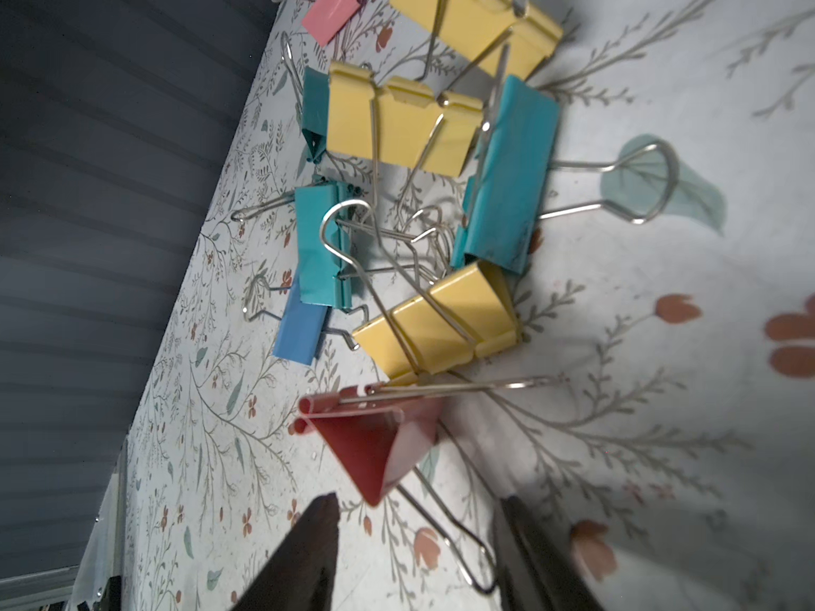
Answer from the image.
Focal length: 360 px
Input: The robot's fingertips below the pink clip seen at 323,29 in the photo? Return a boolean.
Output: True.
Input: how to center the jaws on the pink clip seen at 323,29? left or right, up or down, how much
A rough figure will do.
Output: Shift it 7 centimeters left and 14 centimeters up.
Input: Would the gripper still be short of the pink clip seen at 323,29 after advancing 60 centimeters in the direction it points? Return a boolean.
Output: False
